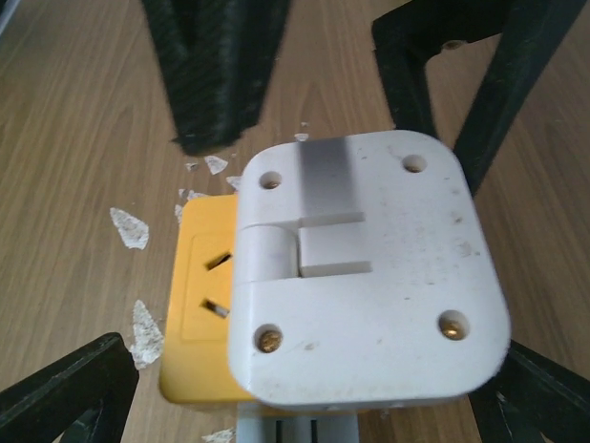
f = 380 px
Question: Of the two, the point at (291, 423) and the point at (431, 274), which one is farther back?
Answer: the point at (291, 423)

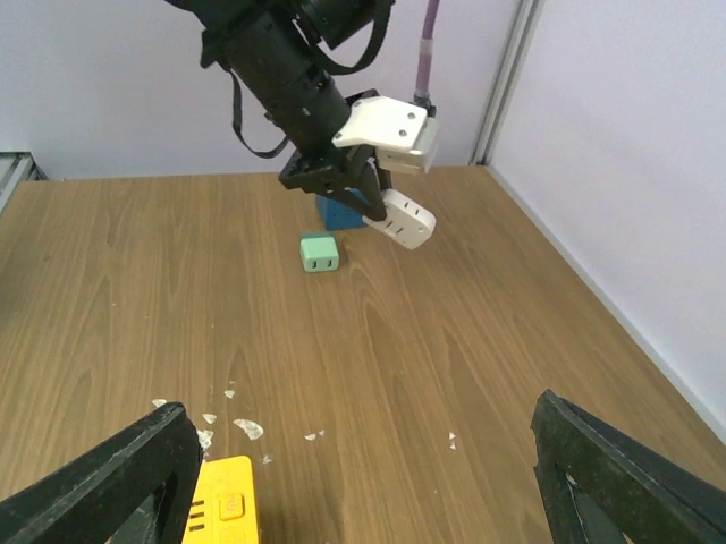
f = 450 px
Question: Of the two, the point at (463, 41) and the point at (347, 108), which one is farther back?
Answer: the point at (463, 41)

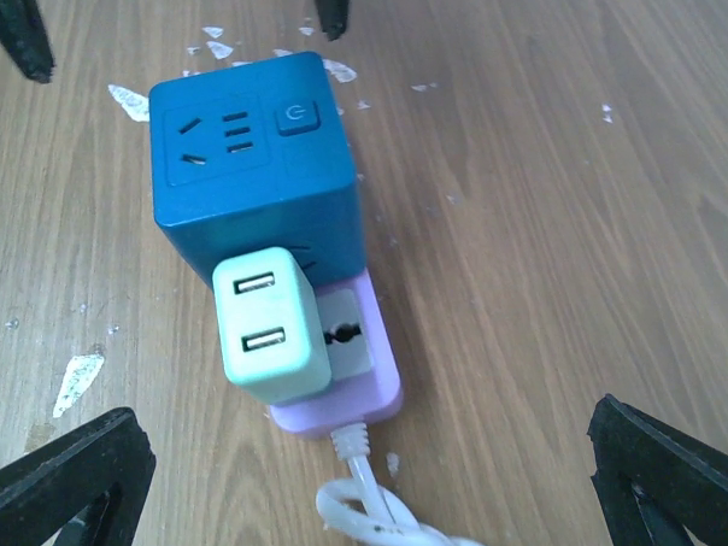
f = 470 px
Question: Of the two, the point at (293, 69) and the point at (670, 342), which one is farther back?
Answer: the point at (670, 342)

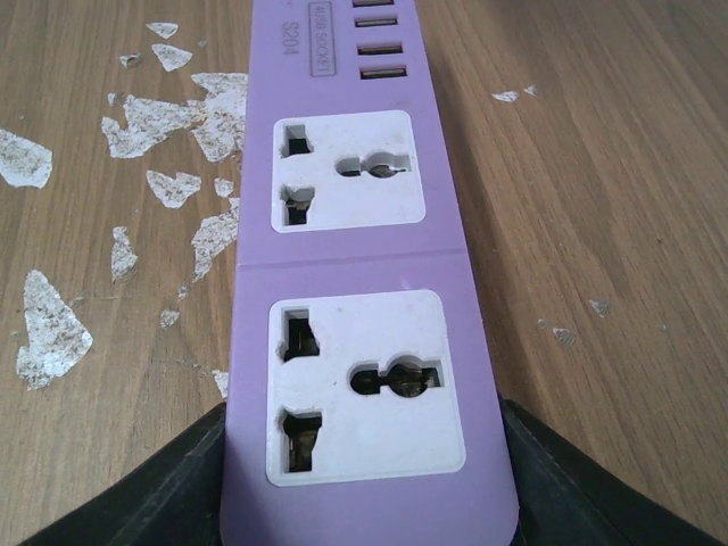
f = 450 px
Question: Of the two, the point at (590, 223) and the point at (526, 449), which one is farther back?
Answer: the point at (590, 223)

